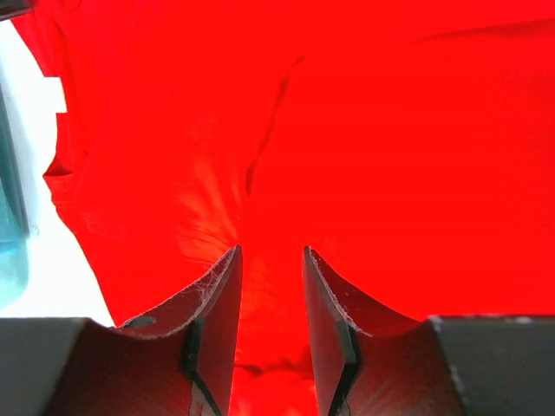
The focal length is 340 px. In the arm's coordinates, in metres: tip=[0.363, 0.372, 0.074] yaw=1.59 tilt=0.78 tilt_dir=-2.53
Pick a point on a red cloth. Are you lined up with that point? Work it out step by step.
Red cloth: pixel (347, 130)
Where the gripper would land if lowered straight down: (318, 224)
Gap right in the picture ~ 0.016 m
Gap up in the picture ~ 0.053 m
Picture right, in the arm's axes = (cos(yaw), sin(yaw)) = (cos(1.59), sin(1.59)) = (-0.019, 1.000)
Picture up, in the arm's axes = (-sin(yaw), cos(yaw)) = (-1.000, -0.019)
Move = gap right * picture right + gap up * picture up = 0.016 * (-0.019, 1.000) + 0.053 * (-1.000, -0.019) = (-0.053, 0.015) m
Goal = tip + move = (0.363, 0.372) + (-0.053, 0.015) = (0.310, 0.387) m
Distance to move = sqrt((-0.053)**2 + 0.015**2) = 0.055 m
Lined up (within 0.02 m)? 0.055 >= 0.02, so no
